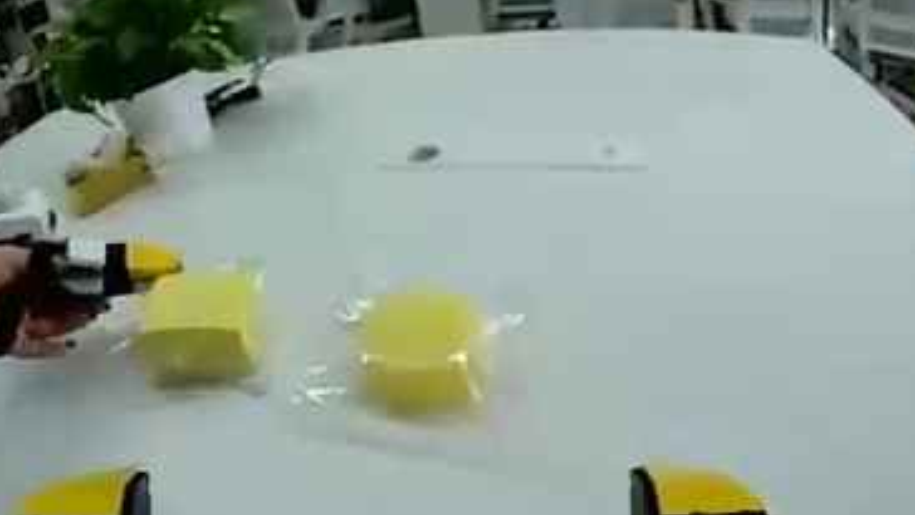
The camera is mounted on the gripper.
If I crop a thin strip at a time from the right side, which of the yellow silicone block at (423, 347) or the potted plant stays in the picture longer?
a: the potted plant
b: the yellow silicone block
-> a
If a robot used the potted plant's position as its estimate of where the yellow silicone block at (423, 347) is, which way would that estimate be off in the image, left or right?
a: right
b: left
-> b
